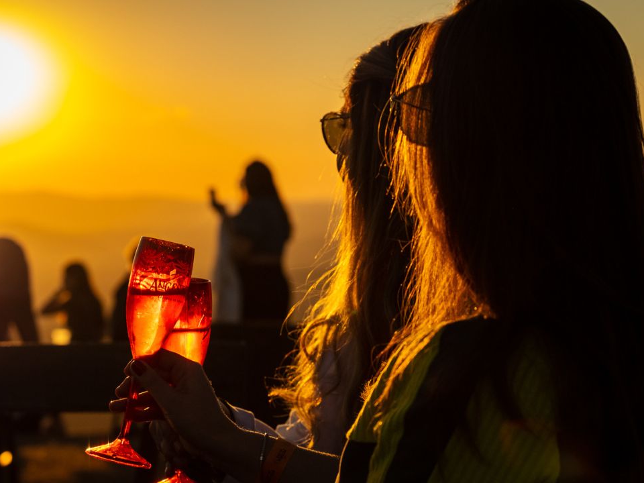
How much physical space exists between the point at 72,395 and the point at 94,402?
8cm

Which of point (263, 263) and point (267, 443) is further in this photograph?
point (263, 263)

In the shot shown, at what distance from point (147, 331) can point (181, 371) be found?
0.36 feet

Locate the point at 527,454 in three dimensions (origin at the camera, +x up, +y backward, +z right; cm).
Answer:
(-29, -121, 28)

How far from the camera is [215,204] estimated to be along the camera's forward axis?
7.98 meters

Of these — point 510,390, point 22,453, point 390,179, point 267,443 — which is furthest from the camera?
point 22,453

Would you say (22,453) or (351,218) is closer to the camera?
(351,218)

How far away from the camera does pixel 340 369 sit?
2.20 metres

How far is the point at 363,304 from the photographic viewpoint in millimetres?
2187

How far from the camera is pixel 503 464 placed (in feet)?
3.98

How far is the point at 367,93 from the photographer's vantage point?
2264mm

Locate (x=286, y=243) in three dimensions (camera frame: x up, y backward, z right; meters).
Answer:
(-0.02, -7.42, -0.30)

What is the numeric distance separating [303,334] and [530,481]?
3.77 feet

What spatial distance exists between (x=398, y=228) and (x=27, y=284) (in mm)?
4037

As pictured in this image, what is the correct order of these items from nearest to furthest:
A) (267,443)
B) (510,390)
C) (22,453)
(510,390) < (267,443) < (22,453)

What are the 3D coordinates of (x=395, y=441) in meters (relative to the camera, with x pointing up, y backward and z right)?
(-0.28, -1.24, 0.10)

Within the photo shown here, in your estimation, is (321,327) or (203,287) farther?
(321,327)

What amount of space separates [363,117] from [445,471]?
1.21 meters

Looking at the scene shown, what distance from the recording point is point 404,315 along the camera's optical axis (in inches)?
82.0

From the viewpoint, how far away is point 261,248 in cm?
730

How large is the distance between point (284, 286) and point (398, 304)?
5.27m

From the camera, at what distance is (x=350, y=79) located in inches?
91.8

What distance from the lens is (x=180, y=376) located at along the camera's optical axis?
1.67 meters
